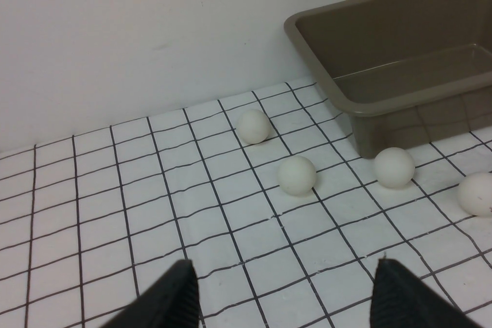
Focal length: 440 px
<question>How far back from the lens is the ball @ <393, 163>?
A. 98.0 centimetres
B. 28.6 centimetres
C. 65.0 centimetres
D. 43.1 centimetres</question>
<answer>D.</answer>
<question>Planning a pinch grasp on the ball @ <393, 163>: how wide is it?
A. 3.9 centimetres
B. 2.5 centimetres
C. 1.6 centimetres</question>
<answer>A.</answer>
